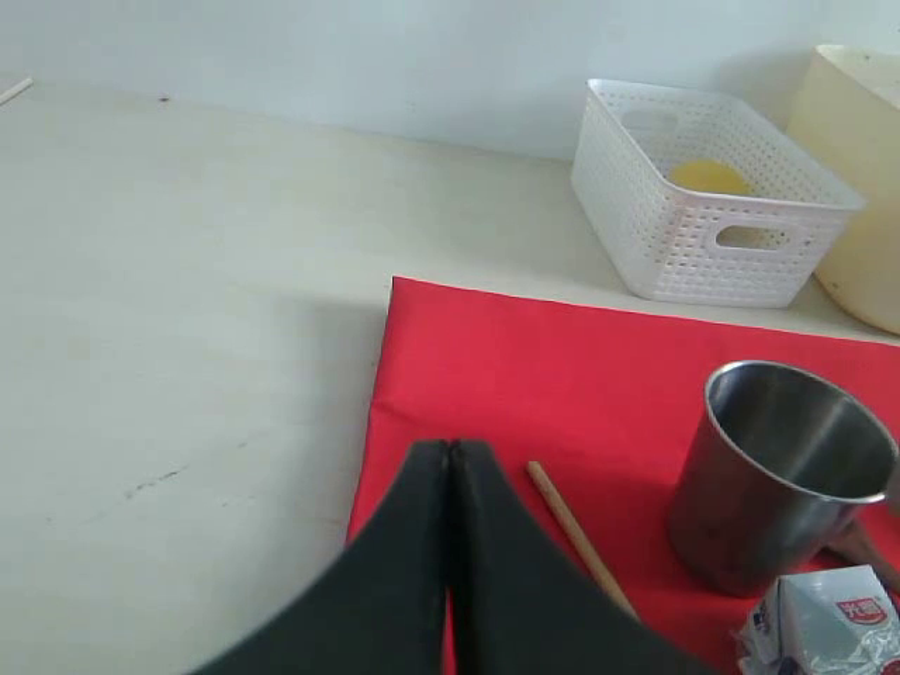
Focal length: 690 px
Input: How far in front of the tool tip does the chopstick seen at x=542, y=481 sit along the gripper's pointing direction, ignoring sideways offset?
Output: 18.2 centimetres
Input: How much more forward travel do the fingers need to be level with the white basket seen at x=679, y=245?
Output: 34.3 centimetres
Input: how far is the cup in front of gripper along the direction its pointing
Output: 17.4 centimetres
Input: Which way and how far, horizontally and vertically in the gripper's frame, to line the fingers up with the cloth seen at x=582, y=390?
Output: right by 7.4 centimetres / down by 10.9 centimetres
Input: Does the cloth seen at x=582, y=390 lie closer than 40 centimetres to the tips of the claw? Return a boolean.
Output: true
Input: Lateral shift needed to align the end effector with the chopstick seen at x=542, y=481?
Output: right by 4.4 centimetres
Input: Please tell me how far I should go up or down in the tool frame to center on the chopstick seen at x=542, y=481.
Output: down by 12.4 centimetres
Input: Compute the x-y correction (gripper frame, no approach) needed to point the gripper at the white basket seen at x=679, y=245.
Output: right by 15.2 centimetres / down by 5.2 centimetres
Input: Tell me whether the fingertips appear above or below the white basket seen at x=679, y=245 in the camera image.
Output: below
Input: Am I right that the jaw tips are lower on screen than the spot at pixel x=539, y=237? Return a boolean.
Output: true
